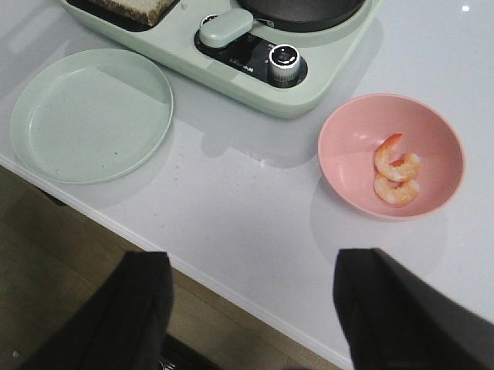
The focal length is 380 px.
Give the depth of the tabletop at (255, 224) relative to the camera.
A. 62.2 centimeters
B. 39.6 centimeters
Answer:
B
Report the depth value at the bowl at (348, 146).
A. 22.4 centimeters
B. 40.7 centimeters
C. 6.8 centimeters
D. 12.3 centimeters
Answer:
B
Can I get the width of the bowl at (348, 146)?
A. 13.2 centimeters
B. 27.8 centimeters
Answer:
A
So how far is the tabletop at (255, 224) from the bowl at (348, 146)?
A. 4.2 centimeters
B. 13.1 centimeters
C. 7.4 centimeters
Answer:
B
